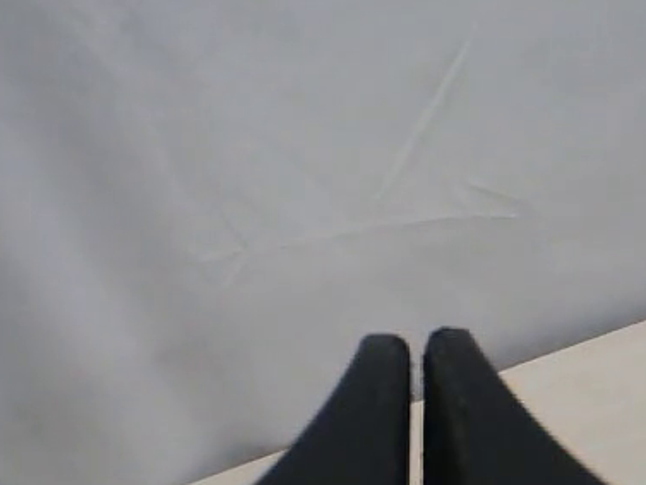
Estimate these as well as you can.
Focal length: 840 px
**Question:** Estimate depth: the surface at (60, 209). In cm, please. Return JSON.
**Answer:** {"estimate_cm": 75.8}

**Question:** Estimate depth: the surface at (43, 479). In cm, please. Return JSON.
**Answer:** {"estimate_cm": 81.0}

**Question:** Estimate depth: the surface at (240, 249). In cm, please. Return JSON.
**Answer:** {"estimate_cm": 75.0}

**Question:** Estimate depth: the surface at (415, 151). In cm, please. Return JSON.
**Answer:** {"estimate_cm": 72.5}

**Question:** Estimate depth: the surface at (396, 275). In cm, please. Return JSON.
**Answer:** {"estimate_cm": 74.4}

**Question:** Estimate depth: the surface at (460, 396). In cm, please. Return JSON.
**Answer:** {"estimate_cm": 9.4}

